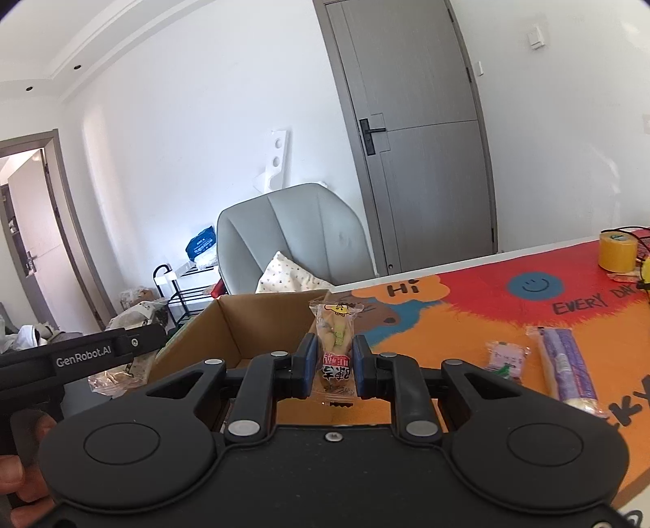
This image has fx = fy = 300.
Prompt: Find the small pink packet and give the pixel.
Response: (506, 357)

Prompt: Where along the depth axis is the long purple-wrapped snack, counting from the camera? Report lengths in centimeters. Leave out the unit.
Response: 20.1

